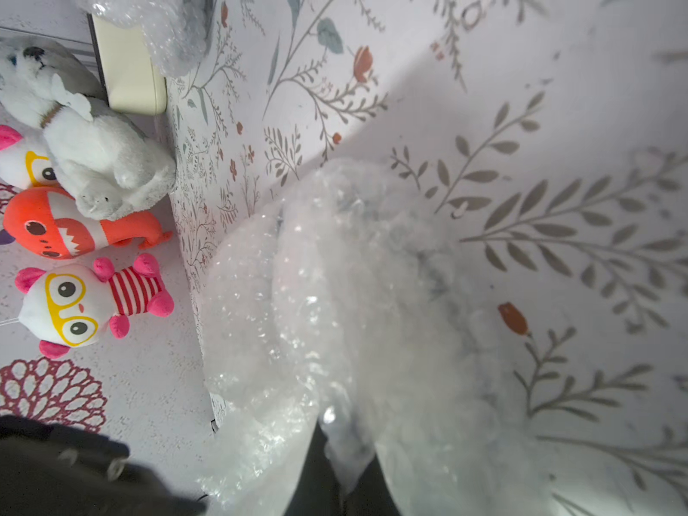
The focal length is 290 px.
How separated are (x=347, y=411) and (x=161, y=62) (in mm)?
324

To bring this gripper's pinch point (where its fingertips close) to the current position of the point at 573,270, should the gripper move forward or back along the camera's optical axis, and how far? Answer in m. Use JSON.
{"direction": "back", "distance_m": 0.023}

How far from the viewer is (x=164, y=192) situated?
0.48 m

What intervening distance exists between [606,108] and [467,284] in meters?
0.05

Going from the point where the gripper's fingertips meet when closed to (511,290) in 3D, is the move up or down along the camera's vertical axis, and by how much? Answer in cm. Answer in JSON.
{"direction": "up", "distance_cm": 4.0}

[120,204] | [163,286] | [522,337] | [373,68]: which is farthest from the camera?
[163,286]

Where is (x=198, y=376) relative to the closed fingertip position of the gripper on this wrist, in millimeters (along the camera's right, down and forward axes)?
(-325, 197, 552)

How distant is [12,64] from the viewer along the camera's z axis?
0.34 metres

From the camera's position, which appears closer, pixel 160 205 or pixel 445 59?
pixel 445 59

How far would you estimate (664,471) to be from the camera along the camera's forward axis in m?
0.07

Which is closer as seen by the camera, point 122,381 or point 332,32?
point 332,32

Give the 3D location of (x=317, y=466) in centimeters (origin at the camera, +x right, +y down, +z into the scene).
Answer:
(-0.6, 4.5, 6.8)

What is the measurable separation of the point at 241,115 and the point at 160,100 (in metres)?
0.29

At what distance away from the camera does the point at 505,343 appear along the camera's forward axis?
0.09 m

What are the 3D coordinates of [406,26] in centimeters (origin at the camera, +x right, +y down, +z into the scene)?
(2.1, -7.4, 9.7)

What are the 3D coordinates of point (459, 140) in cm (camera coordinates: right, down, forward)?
(3.6, -3.4, 9.0)

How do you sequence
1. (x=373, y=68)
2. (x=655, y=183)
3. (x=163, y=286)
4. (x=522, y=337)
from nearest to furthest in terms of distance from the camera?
(x=655, y=183) < (x=522, y=337) < (x=373, y=68) < (x=163, y=286)

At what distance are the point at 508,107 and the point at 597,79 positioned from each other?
0.02 meters

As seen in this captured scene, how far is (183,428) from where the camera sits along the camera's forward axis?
2.063 feet

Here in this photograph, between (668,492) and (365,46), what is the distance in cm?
15.0

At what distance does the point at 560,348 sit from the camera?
0.08m

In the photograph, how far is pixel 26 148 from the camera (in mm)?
420

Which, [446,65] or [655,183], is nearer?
[655,183]

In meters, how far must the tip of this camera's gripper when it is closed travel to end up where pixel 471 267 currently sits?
0.06

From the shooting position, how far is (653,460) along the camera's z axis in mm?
68

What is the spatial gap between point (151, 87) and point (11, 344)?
18.08 inches

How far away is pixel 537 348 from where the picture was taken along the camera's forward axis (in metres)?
0.08
